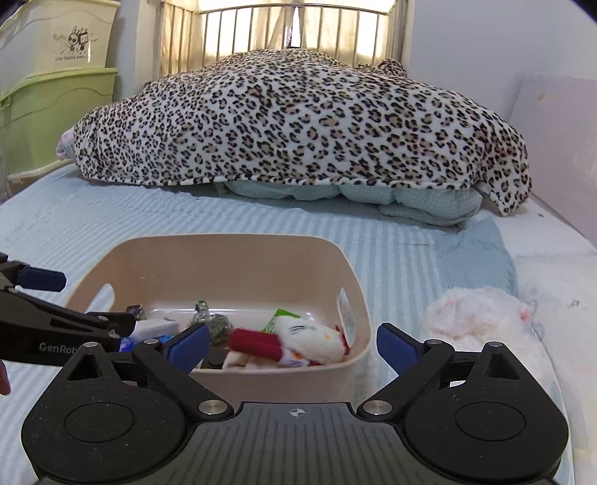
Question: Of the spot at (352, 25) and the spot at (471, 291), which is a longer way from the camera?
Answer: spot at (352, 25)

Question: how far is the spot at (278, 99) from the spot at (471, 291) in real life
(in centimeters) Number only.
Answer: 57.3

Question: Depth to the spot at (501, 330), please. (in centimeters) Number only.
Answer: 21.3

